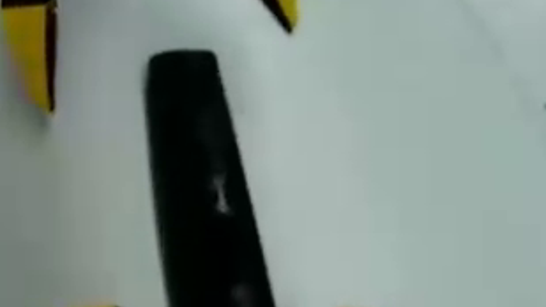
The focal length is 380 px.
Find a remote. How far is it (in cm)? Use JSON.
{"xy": [207, 203], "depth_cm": 15.5}
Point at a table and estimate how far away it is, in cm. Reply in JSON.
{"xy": [502, 136], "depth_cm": 20.7}
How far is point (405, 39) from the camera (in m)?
0.24
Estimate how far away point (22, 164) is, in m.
0.17
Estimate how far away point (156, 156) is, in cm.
17.2
